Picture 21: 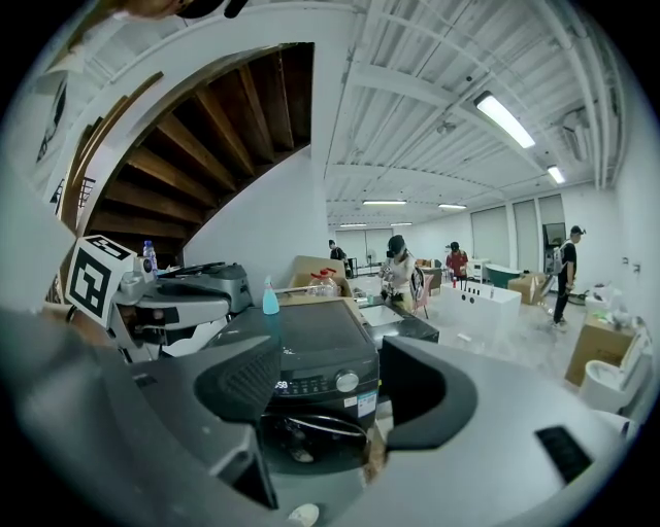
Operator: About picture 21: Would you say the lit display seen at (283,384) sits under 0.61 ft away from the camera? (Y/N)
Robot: N.
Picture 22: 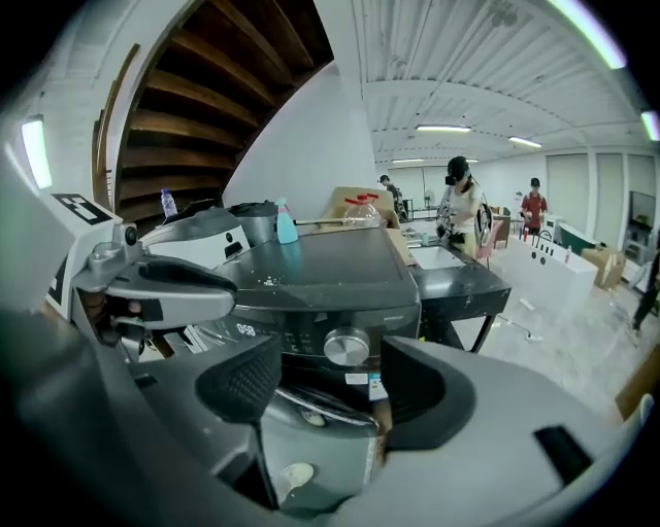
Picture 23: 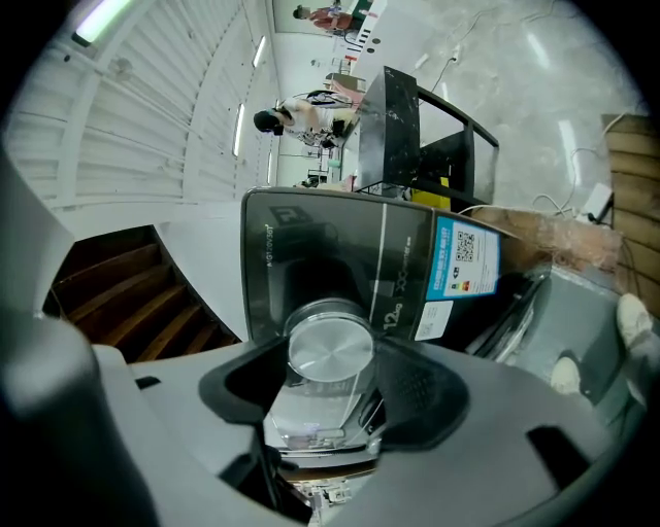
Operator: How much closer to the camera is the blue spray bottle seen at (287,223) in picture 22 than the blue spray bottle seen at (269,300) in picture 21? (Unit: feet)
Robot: 0.4 ft.
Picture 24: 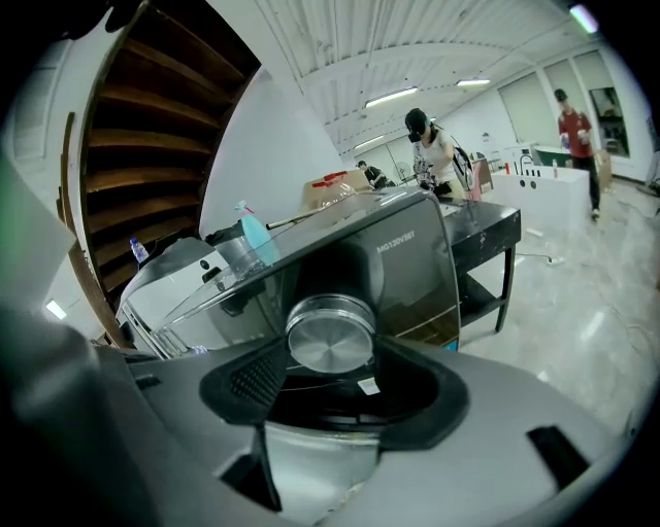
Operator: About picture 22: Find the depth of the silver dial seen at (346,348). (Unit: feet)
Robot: About 0.6 ft.
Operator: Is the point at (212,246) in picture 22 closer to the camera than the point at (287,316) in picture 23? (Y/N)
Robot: N.
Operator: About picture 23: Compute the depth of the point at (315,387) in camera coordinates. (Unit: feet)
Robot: About 0.4 ft.
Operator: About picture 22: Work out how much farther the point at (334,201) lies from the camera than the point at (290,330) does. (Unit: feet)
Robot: About 4.0 ft.
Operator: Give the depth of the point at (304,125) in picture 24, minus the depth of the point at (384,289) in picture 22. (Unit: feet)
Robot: 3.7 ft.
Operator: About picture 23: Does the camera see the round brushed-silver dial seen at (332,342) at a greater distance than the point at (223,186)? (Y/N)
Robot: N.
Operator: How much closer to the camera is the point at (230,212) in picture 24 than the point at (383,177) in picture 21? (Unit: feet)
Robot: 3.5 ft.
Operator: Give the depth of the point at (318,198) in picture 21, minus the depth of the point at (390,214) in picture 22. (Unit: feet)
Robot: 2.8 ft.
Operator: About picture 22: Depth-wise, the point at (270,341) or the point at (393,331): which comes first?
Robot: The point at (270,341).
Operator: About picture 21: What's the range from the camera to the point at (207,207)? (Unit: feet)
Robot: About 4.7 ft.
